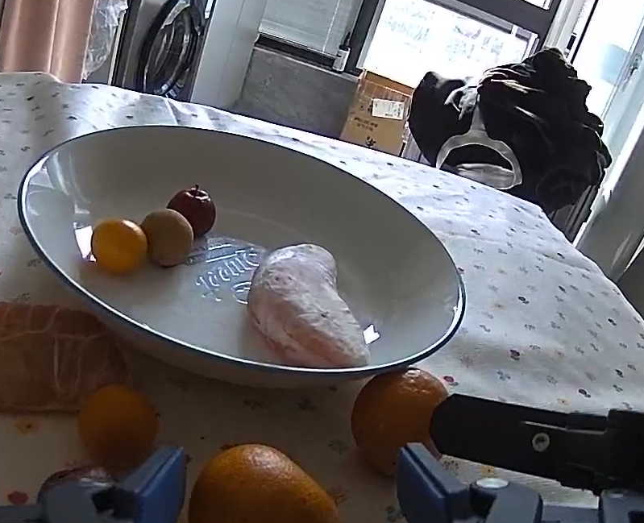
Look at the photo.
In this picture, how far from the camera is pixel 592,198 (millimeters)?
approx. 1239 mm

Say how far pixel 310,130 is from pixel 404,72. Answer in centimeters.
approx. 52.5 cm

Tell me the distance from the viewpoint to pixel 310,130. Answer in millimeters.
approx. 2766 mm

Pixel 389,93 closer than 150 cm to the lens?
no

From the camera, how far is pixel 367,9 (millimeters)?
approx. 2618 mm

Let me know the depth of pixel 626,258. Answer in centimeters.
approx. 122.8 cm

